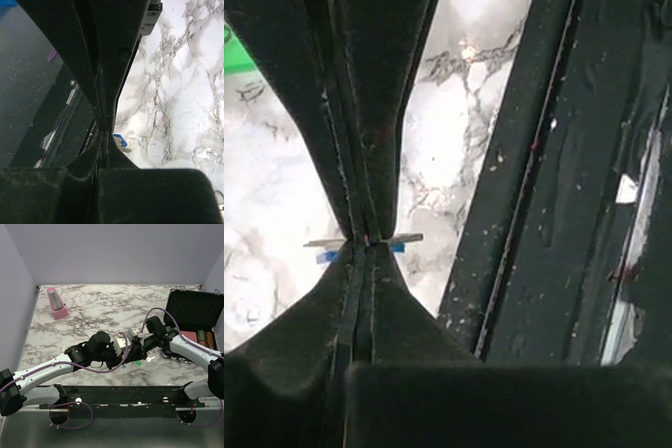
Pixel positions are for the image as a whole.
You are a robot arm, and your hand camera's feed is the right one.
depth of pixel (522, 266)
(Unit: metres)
0.324 m
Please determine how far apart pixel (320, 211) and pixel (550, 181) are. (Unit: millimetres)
124 mm
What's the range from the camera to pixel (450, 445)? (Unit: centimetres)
3.2 cm
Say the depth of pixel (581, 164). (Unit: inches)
13.2 in
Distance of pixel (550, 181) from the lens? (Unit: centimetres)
33.1 cm
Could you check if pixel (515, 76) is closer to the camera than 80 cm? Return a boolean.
True
